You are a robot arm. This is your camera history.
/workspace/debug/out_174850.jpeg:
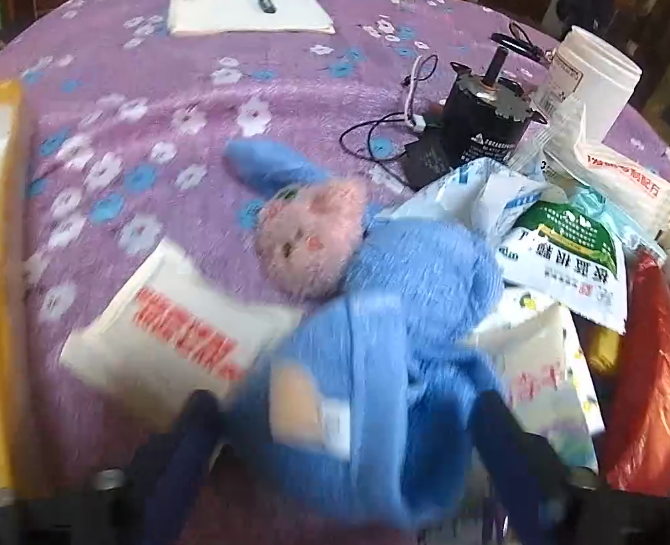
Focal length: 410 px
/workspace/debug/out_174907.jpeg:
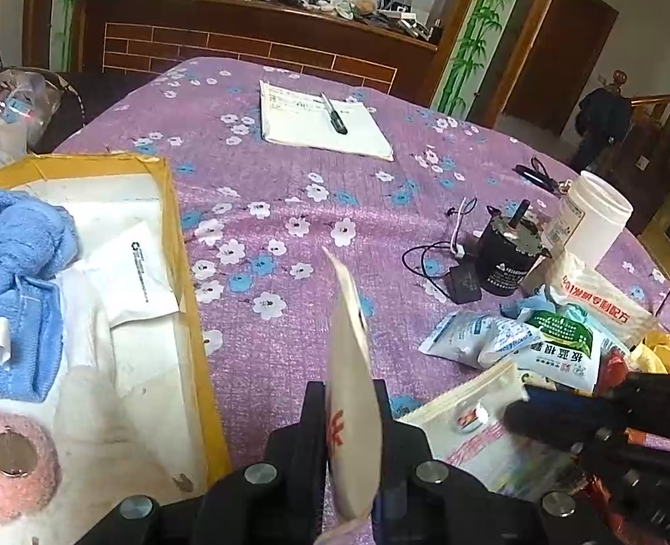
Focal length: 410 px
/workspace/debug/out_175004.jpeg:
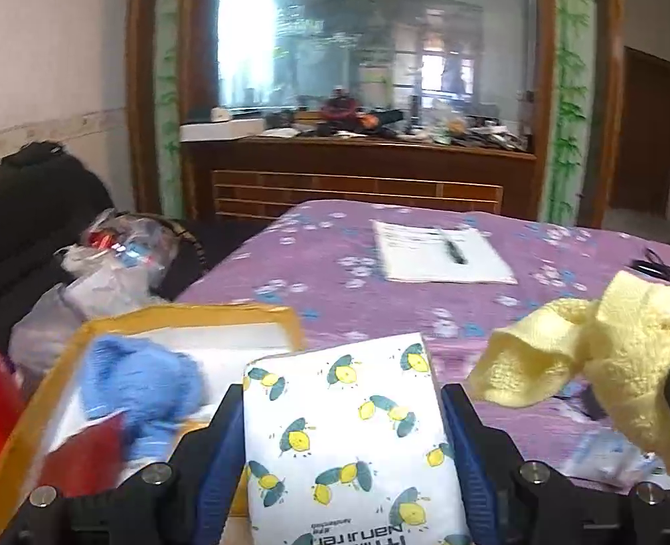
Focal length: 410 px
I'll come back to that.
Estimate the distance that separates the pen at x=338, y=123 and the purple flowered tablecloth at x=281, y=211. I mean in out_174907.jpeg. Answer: approx. 10.8 inches
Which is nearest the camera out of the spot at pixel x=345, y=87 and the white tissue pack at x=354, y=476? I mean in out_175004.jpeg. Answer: the white tissue pack at x=354, y=476
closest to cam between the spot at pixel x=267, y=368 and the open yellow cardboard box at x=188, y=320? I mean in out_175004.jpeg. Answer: the spot at pixel x=267, y=368
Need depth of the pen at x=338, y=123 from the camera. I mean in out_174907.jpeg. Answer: approx. 21.5 inches
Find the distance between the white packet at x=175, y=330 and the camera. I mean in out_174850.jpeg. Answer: approx. 6.0 inches
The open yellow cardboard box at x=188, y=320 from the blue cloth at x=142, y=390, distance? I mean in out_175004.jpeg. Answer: approx. 3.9 inches
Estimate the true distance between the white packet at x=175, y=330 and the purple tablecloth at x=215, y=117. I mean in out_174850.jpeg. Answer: approx. 5.8 inches
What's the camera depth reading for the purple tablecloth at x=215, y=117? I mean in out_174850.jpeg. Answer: approx. 9.3 inches
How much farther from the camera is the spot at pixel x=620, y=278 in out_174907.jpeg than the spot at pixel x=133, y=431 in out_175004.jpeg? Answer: 10.3 inches
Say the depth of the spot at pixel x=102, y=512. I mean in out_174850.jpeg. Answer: approx. 2.4 inches
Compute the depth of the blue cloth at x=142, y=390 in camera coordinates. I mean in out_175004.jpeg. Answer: approx. 9.0 inches
